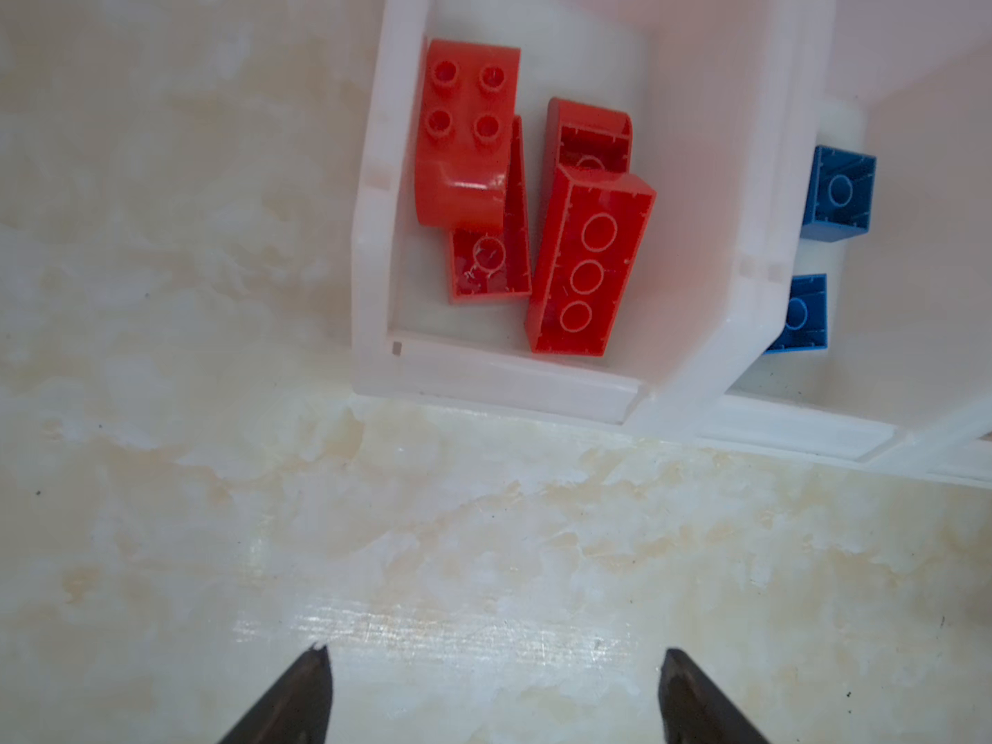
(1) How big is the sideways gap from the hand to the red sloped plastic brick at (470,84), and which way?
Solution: 6 mm to the left
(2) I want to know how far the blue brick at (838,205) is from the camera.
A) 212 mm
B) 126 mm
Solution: A)
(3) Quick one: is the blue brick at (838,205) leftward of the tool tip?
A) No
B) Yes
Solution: A)
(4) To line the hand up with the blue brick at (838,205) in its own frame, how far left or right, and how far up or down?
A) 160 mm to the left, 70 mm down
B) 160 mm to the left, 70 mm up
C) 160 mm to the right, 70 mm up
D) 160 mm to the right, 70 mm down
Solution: C)
